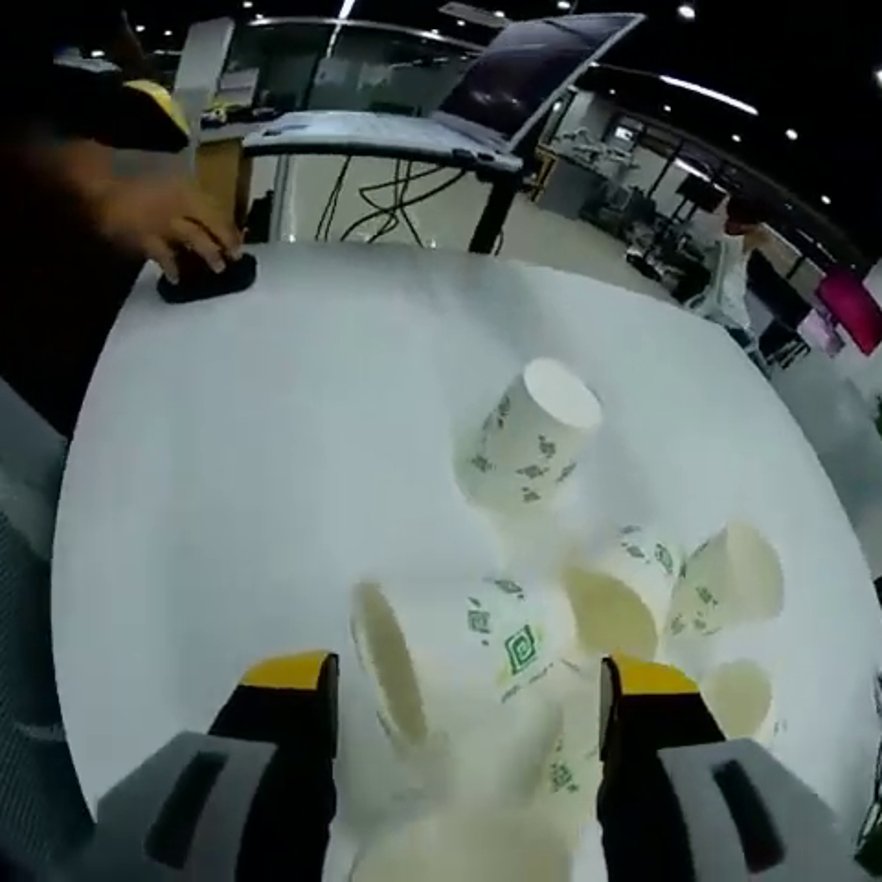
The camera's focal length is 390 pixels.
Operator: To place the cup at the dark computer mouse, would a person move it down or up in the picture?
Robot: up
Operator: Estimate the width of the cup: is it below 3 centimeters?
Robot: no
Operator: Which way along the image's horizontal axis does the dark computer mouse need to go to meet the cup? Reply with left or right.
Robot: right
